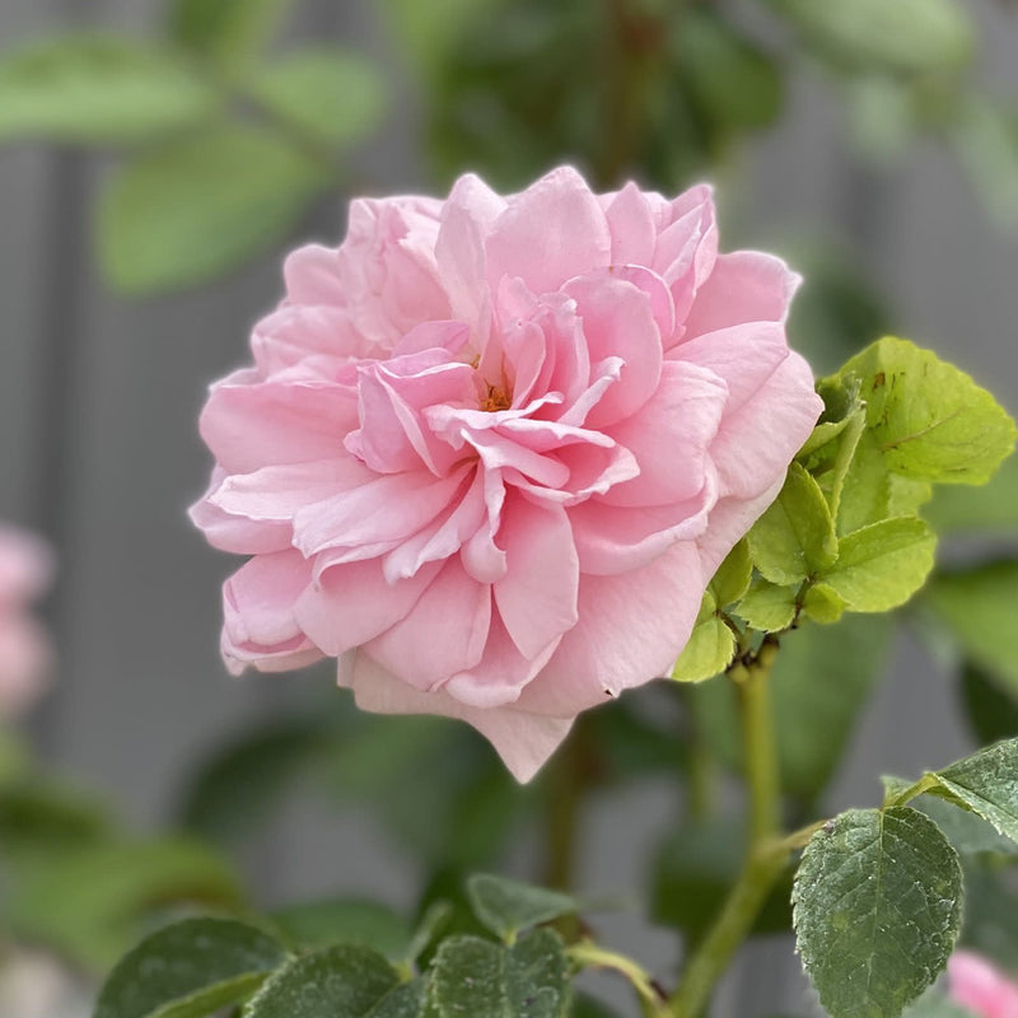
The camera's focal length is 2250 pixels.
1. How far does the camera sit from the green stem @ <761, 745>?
Somewhere near 28.8 cm.
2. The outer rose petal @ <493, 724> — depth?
Depth: 25.3 cm.
